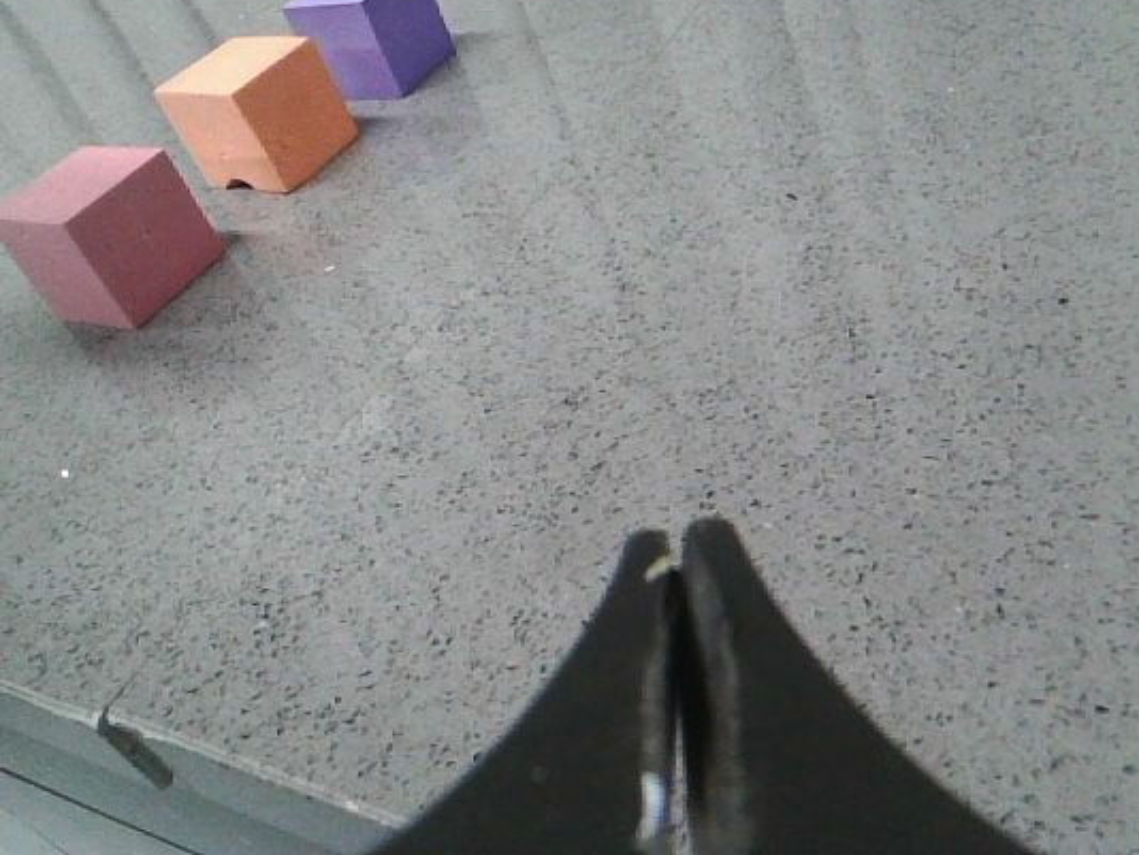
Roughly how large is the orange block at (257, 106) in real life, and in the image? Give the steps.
Real size ≈ 8.0 cm
Edge pixels: (220, 48), (305, 181)
Apparent size = √((305 − 220)² + (181 − 48)²) = 158 px
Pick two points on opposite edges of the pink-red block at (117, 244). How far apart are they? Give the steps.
Real size ≈ 7.9 cm
Edge pixels: (58, 162), (161, 306)
Apparent size = √((161 − 58)² + (306 − 162)²) = 177 px
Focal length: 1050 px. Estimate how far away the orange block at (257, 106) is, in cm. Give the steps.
Distance = focal length × real size / apparent size = 1050 × 8.0 / 158 = 53.2 cm
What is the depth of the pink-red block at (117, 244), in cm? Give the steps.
Distance = focal length × real size / apparent size = 1050 × 7.9 / 177 = 46.9 cm
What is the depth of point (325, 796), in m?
0.269
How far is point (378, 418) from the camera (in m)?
0.382
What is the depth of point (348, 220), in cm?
50.4
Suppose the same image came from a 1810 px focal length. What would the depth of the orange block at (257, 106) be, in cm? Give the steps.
Distance = focal length × real size / apparent size = 1810 × 8.0 / 158 = 91.6 cm
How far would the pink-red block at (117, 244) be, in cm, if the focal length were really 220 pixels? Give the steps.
Distance = focal length × real size / apparent size = 220 × 7.9 / 177 = 9.8 cm
